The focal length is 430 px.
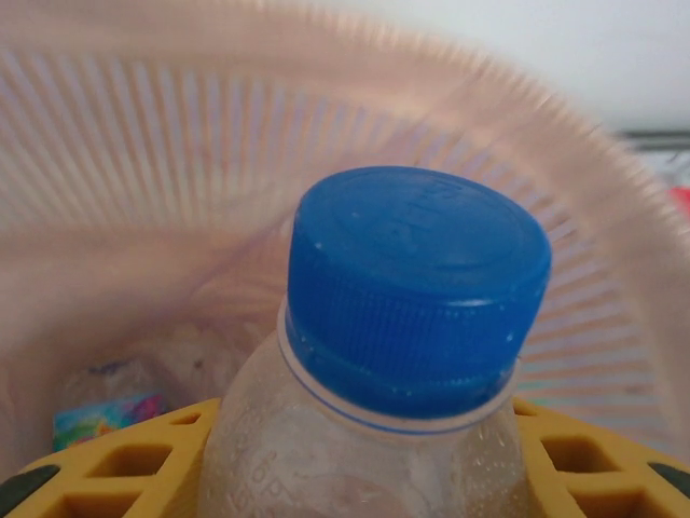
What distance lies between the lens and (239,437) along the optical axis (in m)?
0.061

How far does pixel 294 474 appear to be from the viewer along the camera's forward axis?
0.054 meters

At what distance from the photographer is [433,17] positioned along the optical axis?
0.344 meters

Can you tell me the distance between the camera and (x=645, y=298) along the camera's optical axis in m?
0.102

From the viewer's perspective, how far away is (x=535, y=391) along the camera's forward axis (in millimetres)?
133

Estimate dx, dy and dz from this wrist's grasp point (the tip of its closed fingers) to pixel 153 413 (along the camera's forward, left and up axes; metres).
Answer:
(0.184, 0.125, -0.067)

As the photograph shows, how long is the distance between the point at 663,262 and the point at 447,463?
8.0 cm

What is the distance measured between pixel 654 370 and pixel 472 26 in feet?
1.135

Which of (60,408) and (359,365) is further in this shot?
(60,408)

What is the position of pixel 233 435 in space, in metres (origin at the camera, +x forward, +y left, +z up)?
(0.062, 0.016, -0.026)

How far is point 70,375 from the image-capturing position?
0.850ft

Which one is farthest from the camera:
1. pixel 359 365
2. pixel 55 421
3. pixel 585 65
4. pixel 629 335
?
pixel 585 65

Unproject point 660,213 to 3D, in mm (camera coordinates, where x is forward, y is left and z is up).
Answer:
(97, -74, 11)

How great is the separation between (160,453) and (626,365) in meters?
0.109

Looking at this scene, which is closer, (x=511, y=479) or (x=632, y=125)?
(x=511, y=479)

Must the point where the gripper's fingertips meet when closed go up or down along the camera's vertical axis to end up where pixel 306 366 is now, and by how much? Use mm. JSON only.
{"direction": "up", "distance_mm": 20}

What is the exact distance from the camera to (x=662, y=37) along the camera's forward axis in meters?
0.419

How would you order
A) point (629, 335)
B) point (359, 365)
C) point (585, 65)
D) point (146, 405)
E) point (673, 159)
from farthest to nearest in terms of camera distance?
point (673, 159), point (585, 65), point (146, 405), point (629, 335), point (359, 365)

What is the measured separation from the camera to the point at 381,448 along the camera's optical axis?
54mm

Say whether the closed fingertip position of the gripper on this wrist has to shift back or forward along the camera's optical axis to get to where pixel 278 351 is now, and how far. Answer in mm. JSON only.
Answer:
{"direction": "back", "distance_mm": 28}

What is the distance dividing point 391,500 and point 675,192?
60.0 cm

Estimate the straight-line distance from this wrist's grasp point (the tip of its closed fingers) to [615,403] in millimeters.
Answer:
71

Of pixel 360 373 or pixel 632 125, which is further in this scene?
pixel 632 125

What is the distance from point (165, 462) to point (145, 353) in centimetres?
24.4

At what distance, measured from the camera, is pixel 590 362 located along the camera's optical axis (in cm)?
11.4

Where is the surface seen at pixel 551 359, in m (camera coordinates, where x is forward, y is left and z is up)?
(0.125, -0.063, -0.030)

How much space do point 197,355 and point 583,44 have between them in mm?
453
